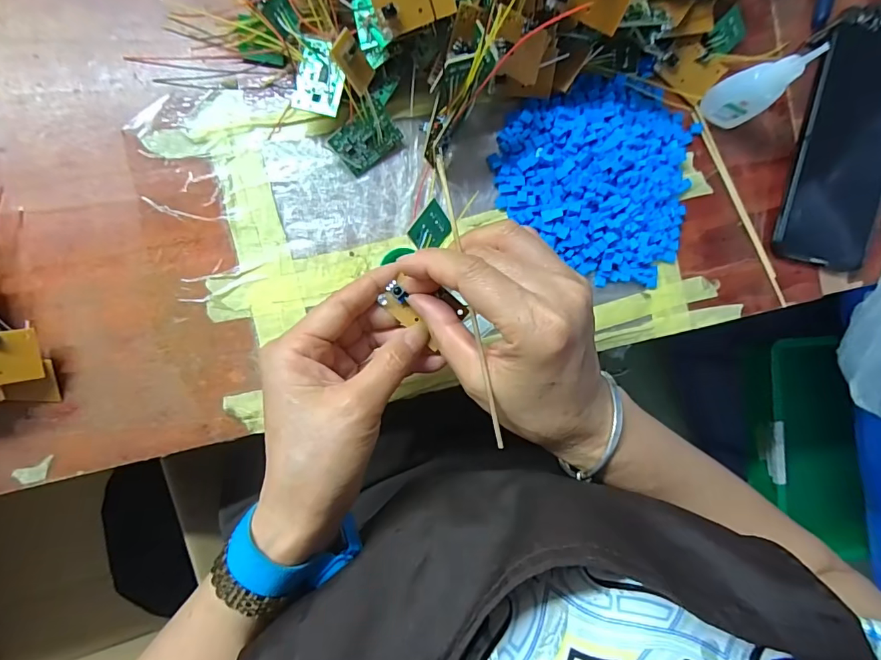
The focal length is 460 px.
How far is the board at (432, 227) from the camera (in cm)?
26.9
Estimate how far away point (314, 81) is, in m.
0.290
